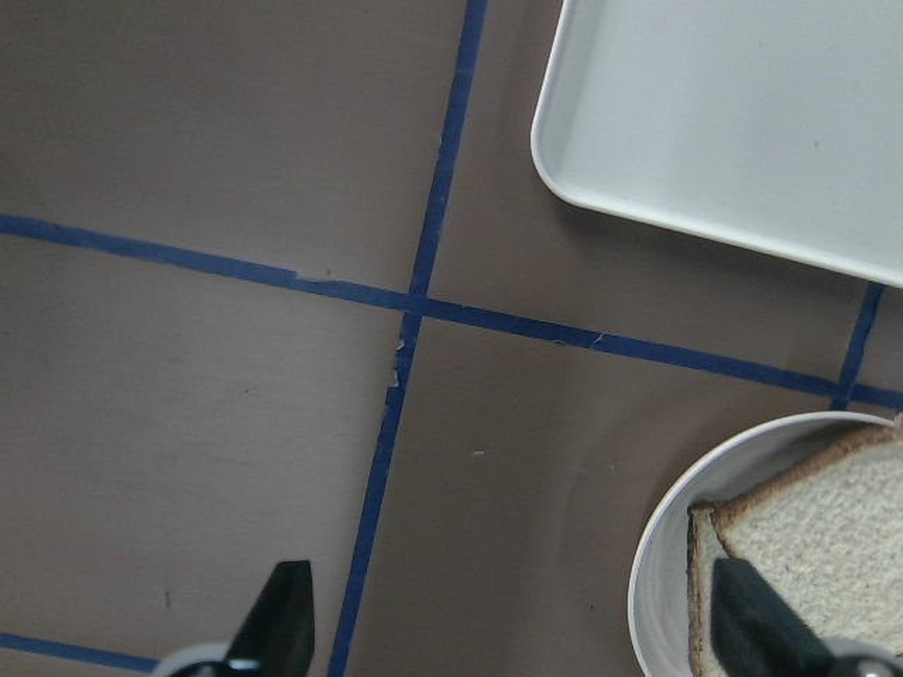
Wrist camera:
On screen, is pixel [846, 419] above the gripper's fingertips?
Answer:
Yes.
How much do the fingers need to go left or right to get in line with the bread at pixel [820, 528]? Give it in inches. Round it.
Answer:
Roughly 7 in to the right for the bread at pixel [820, 528].
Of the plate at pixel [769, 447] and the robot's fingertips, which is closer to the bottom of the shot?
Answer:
The robot's fingertips are nearer the bottom of the shot than the plate at pixel [769, 447].
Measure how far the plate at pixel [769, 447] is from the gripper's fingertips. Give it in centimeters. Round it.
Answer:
25 cm.
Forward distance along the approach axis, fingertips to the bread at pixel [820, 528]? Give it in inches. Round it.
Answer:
Something like 7 in.
